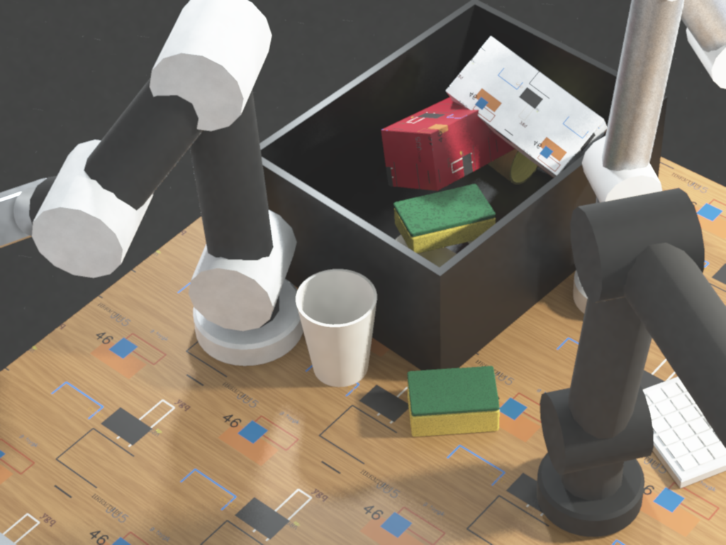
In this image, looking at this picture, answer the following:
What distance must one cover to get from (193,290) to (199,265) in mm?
29

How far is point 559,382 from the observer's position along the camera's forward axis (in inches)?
76.30

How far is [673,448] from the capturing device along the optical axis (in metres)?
1.844

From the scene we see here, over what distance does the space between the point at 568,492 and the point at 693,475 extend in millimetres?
142

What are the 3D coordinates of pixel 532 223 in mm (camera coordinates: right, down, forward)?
(189, -54, 1923)

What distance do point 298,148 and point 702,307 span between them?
2.420 feet

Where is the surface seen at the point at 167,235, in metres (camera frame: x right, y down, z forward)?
(-0.395, -0.075, 3.493)

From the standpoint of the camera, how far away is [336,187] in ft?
7.002

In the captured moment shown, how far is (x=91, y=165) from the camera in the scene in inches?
68.93

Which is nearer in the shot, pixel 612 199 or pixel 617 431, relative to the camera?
pixel 617 431

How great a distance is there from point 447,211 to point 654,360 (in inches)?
11.45

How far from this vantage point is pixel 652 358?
6.428ft

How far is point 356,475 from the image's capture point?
6.080 ft

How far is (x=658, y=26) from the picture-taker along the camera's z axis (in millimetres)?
1729

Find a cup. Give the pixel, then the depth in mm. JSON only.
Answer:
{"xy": [337, 306], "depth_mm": 1948}

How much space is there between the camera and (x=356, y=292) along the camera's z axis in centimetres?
192.8

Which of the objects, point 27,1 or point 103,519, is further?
point 27,1

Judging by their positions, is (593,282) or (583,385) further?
(583,385)
